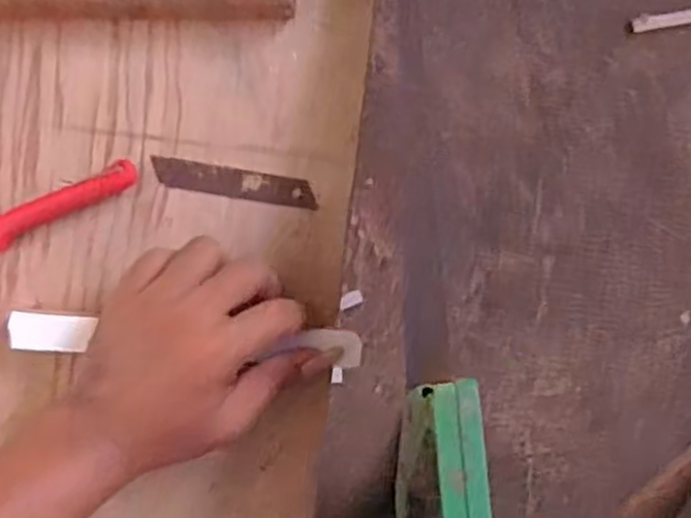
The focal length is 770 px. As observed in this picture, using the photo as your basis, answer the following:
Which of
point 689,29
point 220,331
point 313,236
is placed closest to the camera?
point 220,331

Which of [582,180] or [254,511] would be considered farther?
[582,180]

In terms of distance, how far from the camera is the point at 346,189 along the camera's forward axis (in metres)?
0.475

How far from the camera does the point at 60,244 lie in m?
0.480

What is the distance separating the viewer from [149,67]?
477 millimetres

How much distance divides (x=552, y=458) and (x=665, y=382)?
215 millimetres

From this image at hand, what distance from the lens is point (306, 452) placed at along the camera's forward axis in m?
0.479

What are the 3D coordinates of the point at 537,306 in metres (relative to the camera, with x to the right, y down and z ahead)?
(0.302, 0.075, 1.194)

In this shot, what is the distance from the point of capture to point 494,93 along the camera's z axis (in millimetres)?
1190

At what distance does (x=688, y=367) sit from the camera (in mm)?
1170

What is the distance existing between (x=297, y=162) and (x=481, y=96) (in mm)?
782

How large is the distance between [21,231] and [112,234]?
5.0 centimetres

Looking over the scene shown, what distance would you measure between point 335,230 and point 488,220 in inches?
29.76

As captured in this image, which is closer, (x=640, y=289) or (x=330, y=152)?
(x=330, y=152)

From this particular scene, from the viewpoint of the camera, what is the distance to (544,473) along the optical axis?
1.164 m

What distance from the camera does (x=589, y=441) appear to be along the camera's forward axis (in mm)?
1171

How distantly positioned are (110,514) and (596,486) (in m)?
0.883

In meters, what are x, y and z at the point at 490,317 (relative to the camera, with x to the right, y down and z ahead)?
(0.228, 0.091, 1.196)

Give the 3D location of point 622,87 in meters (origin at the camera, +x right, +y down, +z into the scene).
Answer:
(0.433, -0.268, 1.173)

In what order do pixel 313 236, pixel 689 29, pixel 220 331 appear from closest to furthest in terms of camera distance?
pixel 220 331 < pixel 313 236 < pixel 689 29

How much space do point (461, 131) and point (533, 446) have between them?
0.503m

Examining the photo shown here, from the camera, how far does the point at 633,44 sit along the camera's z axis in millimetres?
1156

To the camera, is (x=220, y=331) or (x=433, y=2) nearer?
(x=220, y=331)
